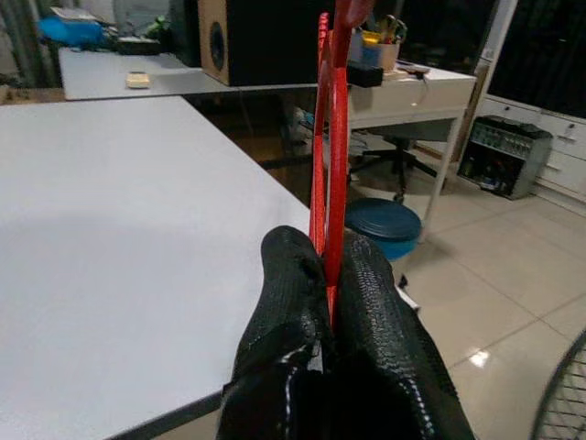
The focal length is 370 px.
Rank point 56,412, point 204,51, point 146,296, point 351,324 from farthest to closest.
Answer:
1. point 204,51
2. point 146,296
3. point 56,412
4. point 351,324

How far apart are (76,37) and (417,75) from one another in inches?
45.43

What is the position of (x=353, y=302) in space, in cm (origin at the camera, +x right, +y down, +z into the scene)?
(1.1, 1.5, 6.6)

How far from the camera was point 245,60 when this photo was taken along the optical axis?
0.886 metres

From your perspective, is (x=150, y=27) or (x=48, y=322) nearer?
(x=48, y=322)

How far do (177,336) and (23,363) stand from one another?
89mm

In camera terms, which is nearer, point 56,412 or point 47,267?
point 56,412

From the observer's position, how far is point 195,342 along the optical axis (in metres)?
0.247

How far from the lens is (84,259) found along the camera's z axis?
32.1 cm

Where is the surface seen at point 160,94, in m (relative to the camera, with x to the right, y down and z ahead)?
(-0.292, -0.275, 0.830)

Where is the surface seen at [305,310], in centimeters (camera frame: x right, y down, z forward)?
(0.2, 1.6, 6.3)

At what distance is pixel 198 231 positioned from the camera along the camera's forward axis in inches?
14.66

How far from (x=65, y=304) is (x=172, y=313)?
79 millimetres

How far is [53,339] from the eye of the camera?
0.241m

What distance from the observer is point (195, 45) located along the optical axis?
107.7 centimetres

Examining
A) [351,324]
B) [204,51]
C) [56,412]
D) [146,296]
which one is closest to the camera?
[351,324]

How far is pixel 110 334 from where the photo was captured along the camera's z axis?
24.8cm

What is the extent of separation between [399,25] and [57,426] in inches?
47.29

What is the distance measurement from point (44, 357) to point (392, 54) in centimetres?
115.8

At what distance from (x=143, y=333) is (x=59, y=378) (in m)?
0.051

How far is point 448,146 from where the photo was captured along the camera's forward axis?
135.2 cm

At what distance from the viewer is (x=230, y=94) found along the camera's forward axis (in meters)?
0.888

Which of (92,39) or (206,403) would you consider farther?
(92,39)
